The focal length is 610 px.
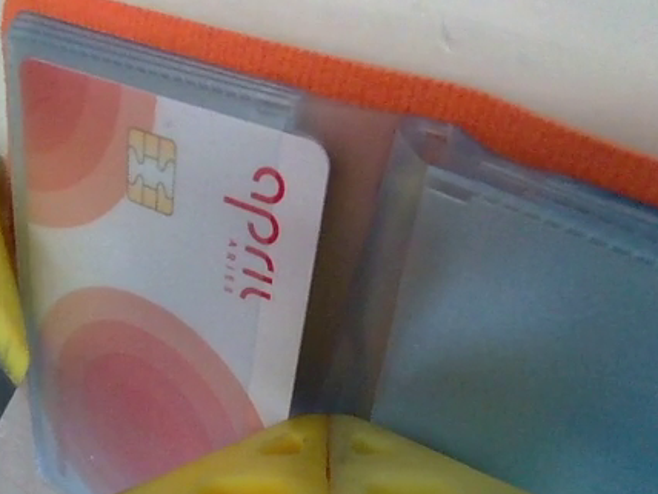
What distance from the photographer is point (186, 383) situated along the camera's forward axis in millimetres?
99

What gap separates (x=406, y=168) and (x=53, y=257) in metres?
0.062

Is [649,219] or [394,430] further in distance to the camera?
[394,430]

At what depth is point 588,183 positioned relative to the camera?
6.9 centimetres

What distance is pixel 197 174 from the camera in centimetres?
8.3

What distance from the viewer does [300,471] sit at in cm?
7.4

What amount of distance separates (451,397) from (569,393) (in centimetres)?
1.5

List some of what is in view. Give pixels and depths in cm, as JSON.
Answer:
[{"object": "credit card", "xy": [160, 274], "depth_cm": 9.3}]

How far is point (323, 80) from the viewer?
0.078 m

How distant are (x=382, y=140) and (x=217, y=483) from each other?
0.151 feet

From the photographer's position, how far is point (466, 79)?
0.236ft

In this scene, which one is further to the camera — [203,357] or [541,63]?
[203,357]

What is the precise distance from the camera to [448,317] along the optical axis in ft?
0.259

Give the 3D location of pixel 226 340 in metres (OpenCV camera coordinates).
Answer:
(-0.016, 0.014, 0.092)

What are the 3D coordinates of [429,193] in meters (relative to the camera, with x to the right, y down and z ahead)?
(0.012, -0.007, 0.074)

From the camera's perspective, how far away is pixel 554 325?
0.074 metres

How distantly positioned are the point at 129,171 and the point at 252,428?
44 mm
